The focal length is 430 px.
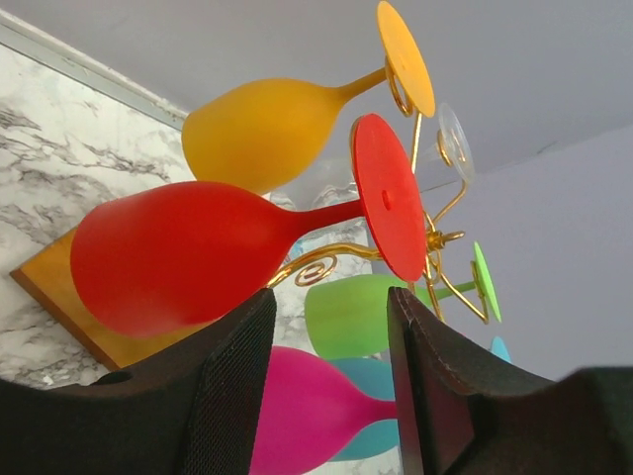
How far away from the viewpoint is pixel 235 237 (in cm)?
21.1

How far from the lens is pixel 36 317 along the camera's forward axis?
0.38 m

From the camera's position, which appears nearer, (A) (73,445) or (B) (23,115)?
(A) (73,445)

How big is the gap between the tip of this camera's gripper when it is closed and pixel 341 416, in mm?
107

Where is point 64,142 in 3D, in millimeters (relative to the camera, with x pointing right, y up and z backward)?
(-249, 94, -445)

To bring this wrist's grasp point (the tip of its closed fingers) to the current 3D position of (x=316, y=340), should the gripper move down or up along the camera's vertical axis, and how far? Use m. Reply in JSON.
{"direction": "down", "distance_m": 0.076}

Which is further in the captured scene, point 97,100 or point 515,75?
point 515,75

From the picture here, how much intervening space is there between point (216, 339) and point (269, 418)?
0.15 meters

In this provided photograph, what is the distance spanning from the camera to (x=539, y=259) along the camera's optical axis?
78.7 cm

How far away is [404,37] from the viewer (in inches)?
10.70

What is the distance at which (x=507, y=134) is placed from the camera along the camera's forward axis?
0.73m

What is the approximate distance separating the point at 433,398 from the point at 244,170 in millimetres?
257

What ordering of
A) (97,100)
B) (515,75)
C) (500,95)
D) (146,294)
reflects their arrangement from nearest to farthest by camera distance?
(146,294) → (97,100) → (515,75) → (500,95)

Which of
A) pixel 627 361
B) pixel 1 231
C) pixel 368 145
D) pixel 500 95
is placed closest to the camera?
pixel 368 145

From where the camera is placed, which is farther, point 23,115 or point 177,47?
point 177,47

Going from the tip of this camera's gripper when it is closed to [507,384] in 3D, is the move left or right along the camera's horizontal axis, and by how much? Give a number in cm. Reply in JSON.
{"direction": "right", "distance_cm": 2.5}

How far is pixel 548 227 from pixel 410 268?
729 millimetres

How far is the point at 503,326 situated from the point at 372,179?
74.1 centimetres

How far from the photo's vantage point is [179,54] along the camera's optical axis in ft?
1.67

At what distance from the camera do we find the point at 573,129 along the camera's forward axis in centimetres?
73.7

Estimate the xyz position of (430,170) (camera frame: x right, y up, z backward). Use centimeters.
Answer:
(23.5, 13.7, -86.1)

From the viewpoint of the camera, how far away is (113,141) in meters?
0.49

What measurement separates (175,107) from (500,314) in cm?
67.6

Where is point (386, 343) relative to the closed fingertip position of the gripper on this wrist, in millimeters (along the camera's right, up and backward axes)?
(62, -80, -252)

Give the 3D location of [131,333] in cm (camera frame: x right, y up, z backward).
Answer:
(-10.5, -5.5, -25.2)

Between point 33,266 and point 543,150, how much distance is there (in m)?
0.83

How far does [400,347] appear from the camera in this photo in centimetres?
11.8
